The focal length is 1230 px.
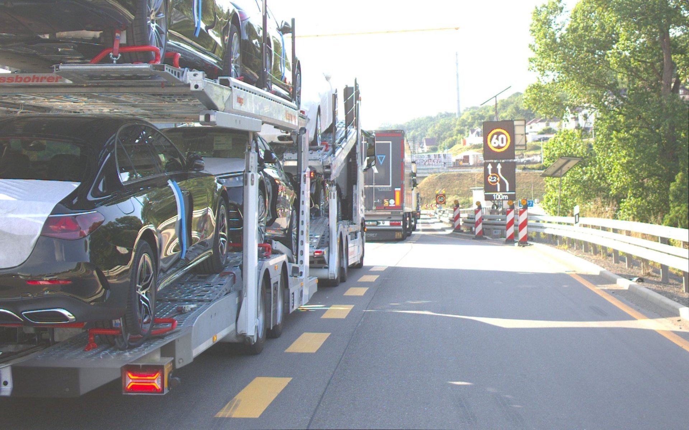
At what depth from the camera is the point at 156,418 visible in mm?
8221

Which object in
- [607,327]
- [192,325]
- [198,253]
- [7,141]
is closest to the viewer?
[7,141]

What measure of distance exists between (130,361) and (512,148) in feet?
152

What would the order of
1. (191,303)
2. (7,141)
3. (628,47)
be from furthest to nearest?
(628,47), (191,303), (7,141)

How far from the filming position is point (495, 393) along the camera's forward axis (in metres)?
9.32

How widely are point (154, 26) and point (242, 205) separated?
101 inches

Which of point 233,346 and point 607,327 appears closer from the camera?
point 233,346

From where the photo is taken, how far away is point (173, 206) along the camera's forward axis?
8.74 metres

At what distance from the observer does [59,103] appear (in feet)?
36.1

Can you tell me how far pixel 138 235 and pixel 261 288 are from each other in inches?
120

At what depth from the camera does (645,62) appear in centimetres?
7727

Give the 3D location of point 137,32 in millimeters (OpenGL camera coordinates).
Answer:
(-1255, 1084, -7523)

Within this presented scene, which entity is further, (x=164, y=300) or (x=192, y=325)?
(x=164, y=300)

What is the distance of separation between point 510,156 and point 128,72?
46.2 metres

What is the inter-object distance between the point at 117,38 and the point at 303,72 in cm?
878

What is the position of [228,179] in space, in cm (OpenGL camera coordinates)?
(-111, 30, -1199)

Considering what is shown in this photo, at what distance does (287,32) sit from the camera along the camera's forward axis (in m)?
14.6

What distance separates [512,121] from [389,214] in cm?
1076

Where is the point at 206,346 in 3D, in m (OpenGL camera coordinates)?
(-1.00, -1.00, -9.06)

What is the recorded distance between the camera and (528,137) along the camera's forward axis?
53.9 meters

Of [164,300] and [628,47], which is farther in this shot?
[628,47]

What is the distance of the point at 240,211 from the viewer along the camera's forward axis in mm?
11907

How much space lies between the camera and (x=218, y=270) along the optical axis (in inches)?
417
